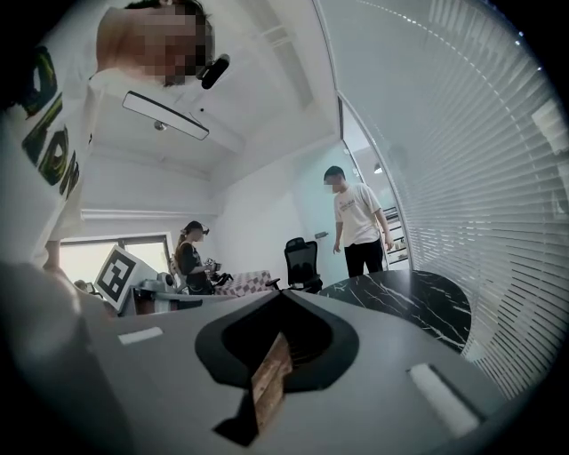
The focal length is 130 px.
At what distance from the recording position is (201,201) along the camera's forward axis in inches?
109.87

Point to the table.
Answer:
[405, 297]

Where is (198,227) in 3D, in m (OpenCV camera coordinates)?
(-1.008, 0.010, 1.420)

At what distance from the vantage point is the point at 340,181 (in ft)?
4.17

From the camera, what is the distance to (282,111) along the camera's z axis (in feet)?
7.20

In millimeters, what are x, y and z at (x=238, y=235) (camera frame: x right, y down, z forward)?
(-939, 198, 2645)

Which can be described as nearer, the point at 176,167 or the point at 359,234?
the point at 359,234

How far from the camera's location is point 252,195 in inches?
98.61

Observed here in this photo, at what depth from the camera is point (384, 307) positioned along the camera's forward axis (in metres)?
0.45

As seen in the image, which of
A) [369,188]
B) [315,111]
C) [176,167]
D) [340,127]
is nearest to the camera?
[369,188]

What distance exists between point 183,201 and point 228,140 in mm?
1536

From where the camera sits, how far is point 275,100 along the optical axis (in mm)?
1921

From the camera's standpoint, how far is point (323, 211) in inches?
77.21

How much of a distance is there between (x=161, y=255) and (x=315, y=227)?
9.893 feet

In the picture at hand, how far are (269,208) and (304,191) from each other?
673 mm

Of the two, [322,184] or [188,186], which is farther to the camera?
[188,186]

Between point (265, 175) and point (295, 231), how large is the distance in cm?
118.3

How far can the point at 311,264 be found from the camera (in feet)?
5.45
